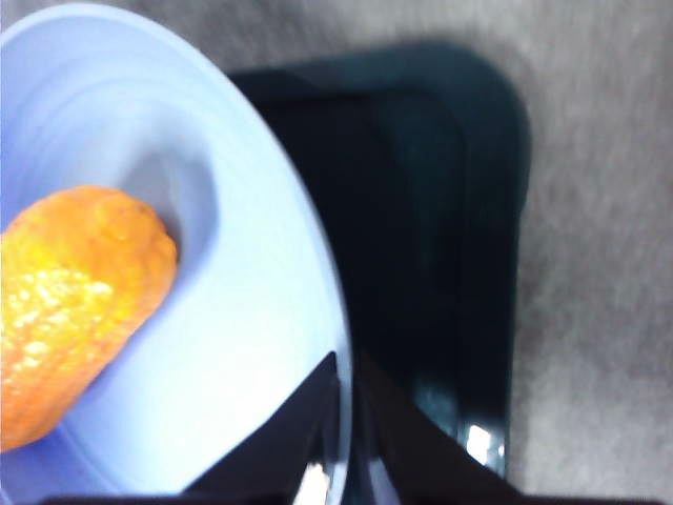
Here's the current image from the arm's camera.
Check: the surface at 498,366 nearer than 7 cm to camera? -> nope
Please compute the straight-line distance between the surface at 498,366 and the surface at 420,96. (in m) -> 0.070 m
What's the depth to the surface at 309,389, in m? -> 0.097 m
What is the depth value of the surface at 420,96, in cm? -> 11.9 cm
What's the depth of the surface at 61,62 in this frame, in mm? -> 146 mm
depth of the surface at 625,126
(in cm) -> 10.3 cm
